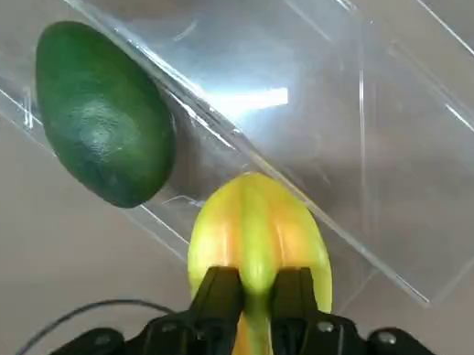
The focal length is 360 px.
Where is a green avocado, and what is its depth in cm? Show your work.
Position in the image: (107, 118)
Edges: (37, 51), (166, 181)
Size in pixels = √((166 − 37)² + (181 − 51)²) = 183 px
Physical size ≈ 8.6 cm
Distance from the camera = focal length × physical size / size in pixels = 360 × 8.6 / 183 = 16.9 cm
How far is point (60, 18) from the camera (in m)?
0.230
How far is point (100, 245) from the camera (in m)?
0.247
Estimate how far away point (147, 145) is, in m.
0.166
